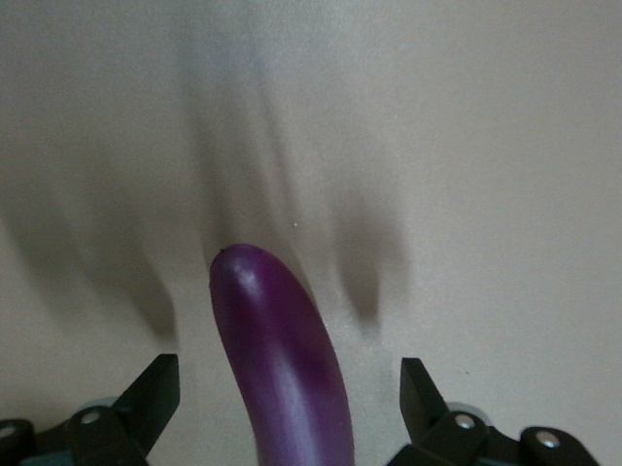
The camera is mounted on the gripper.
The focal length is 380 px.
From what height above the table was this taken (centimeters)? Approx. 15.1 cm
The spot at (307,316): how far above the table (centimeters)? Approx. 2.4 cm
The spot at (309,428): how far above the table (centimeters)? Approx. 3.4 cm
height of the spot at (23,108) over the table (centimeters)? Approx. 0.0 cm
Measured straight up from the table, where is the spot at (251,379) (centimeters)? Approx. 3.0 cm
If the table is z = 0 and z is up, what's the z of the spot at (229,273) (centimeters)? Approx. 2.6 cm
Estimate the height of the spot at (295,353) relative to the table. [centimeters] Approx. 3.1 cm
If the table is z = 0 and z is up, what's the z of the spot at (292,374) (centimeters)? Approx. 3.2 cm
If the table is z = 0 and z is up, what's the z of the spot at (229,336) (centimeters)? Approx. 2.7 cm
